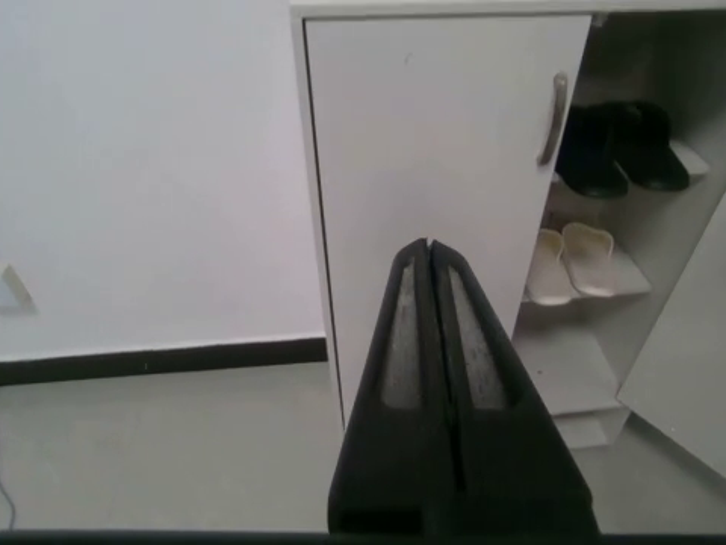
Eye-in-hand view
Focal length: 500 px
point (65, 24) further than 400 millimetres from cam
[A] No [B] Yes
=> [B] Yes
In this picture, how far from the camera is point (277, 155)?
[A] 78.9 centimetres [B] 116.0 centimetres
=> [A] 78.9 centimetres
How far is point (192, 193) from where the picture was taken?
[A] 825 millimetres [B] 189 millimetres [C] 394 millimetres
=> [A] 825 millimetres
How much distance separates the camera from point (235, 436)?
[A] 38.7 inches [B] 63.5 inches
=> [A] 38.7 inches
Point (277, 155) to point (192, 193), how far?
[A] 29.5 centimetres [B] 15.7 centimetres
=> [B] 15.7 centimetres
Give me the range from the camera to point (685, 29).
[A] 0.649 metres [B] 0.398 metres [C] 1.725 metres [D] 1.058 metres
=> [A] 0.649 metres
